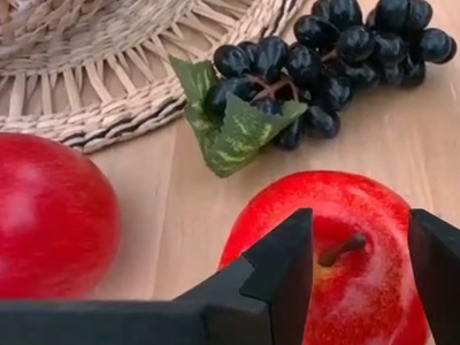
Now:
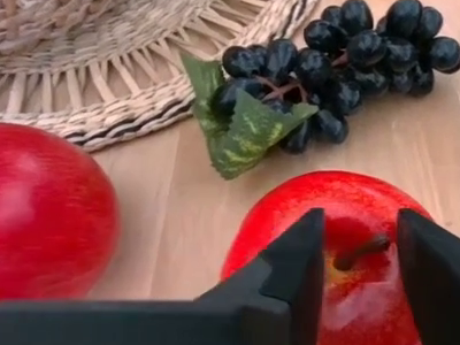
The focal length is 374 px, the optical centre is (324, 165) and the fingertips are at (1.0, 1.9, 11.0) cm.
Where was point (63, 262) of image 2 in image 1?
[68, 265]
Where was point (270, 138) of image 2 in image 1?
[261, 138]
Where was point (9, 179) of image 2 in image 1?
[12, 190]
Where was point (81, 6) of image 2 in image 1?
[73, 8]
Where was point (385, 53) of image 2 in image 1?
[374, 48]
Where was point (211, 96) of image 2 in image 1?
[203, 96]
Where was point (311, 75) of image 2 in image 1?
[301, 72]
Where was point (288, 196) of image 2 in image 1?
[274, 197]
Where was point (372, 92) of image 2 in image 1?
[363, 86]
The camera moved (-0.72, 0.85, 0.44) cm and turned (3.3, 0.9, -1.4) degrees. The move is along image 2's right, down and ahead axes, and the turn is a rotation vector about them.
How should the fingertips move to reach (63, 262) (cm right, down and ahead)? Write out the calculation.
Same point in image 1: (68, 265)
Lens distortion: small
Without the rotation = (68, 265) rotated by (-3.3, -0.9, 1.4) degrees = (52, 283)
Shift in y = 283 - 262 = 21 px
Pixels from centre = 283 - 165 = 118 px
Depth = (focal length · move down - pixels from centre · move ahead) / shift = (374 · 0.85 - 118 · 0.44) / 21 = (317.9 - 51.92) / 21 = 265.98 / 21 = 12.7 cm
Right of the camera ≈ -9.0 cm
Down from the camera ≈ 3.4 cm
Offset = (right, down, depth) - fingertips = (-9.0, 3.4, 12.7) - (1.0, 1.9, 11.0) = (-10.0, 1.5, 1.7) cm
Between the fingers? no
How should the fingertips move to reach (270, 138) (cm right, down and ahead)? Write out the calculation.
Same point in image 1: (261, 138)
Lens distortion: small
Without the rotation = (261, 138) rotated by (-3.3, -0.9, 1.4) degrees = (256, 158)
Shift in y = 158 - 138 = 20 px
Pixels from centre = 158 - 165 = -7 px
Depth = (focal length · move down - pixels from centre · move ahead) / shift = (374 · 0.85 - (-7) · 0.44) / 20 = (317.9 - (-3.08)) / 20 = 320.98 / 20 = 16.0 cm
Right of the camera = (x - centre x) · depth / focal length = (270 - 324) · 16.0 / 374 = -2.3 cm
Down from the camera = (y - centre y) · depth / focal length = (138 - 165) · 16.0 / 374 = -1.2 cm
Offset = (right, down, depth) - fingertips = (-2.3, -1.2, 16.0) - (1.0, 1.9, 11.0) = (-3.3, -3.1, 5.0) cm
Between the fingers? no
